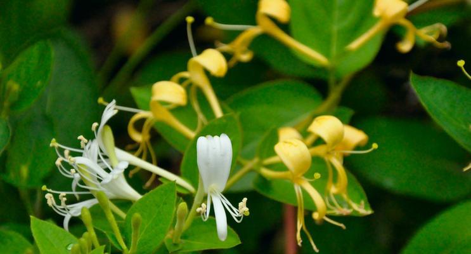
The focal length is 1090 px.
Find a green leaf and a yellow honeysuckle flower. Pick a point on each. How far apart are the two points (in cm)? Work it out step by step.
Green leaf: pixel (288, 187), depth ~ 33.3 cm
Yellow honeysuckle flower: pixel (335, 156), depth ~ 32.3 cm
Gap across the image ~ 1.7 cm
Depth gap = 33.3 - 32.3 = 1.0 cm
Total distance = sqrt(gap across the image**2 + depth gap**2) = sqrt(1.7**2 + 1.0**2) = 2.0 cm
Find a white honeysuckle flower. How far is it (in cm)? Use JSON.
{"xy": [89, 173], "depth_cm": 30.6}
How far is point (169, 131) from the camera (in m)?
0.351
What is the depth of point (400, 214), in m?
0.414
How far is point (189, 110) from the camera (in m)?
0.357
